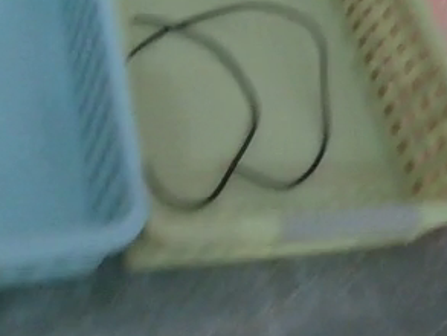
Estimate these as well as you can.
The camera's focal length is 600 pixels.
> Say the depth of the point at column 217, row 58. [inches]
16.2 in, roughly.
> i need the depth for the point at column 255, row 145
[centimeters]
I'd estimate 39.0 cm.
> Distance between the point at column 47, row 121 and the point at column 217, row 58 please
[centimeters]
roughly 12.6 cm
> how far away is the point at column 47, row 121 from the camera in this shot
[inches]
Maybe 13.7 in.
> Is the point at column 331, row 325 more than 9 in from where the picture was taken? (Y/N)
Y
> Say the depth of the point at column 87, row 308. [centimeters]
Around 31.5 cm.
